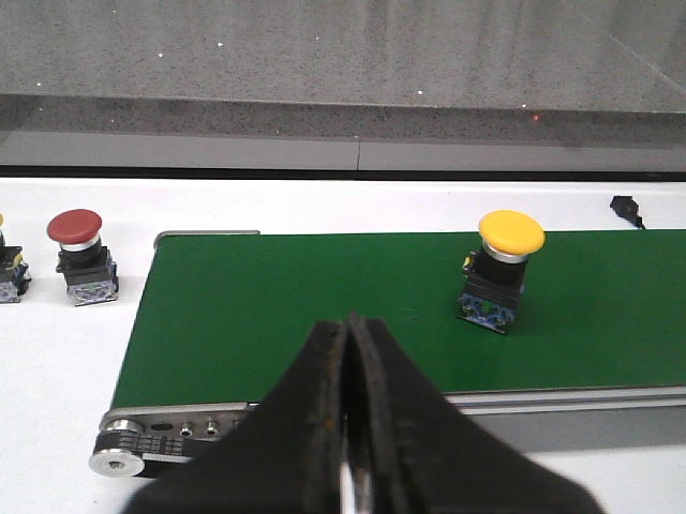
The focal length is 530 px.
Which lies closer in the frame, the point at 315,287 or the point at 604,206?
the point at 315,287

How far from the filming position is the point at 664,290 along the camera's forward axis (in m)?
0.391

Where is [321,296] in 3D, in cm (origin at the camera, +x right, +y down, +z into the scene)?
(-1.6, 4.3, 36.9)

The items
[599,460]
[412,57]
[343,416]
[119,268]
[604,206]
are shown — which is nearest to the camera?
[343,416]

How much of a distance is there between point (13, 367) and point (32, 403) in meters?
0.039

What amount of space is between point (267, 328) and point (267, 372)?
0.115 ft

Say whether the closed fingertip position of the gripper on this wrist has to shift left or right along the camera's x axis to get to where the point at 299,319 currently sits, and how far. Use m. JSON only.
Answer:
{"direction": "left", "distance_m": 0.029}

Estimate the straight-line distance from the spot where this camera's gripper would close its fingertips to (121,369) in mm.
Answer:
238

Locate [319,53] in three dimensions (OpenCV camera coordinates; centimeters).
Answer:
(-2.9, -22.4, 65.1)

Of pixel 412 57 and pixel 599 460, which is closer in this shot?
pixel 599 460

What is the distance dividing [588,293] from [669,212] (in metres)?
0.293

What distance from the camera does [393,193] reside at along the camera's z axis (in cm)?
59.5

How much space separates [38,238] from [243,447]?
0.519 metres

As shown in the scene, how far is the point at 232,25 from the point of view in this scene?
711mm

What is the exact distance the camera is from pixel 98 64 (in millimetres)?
582

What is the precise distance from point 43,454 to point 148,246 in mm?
207

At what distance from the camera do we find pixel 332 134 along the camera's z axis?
56.9 cm

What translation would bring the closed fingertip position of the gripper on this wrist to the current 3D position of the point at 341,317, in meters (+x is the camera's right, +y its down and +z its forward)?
(-0.001, 0.022, 0.238)

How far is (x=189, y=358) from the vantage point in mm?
320

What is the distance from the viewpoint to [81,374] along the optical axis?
0.390 m

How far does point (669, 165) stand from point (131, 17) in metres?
0.699

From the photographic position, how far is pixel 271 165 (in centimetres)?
60.0

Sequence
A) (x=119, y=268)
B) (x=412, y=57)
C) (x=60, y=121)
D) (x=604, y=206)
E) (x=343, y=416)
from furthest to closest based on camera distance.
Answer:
(x=412, y=57), (x=604, y=206), (x=60, y=121), (x=119, y=268), (x=343, y=416)

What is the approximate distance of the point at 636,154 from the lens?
0.612 m

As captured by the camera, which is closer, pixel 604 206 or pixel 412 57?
pixel 604 206

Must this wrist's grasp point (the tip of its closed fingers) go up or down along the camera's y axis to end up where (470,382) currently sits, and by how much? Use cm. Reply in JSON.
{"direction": "down", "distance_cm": 5.6}

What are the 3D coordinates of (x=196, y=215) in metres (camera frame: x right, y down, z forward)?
(-0.151, -0.020, 0.543)
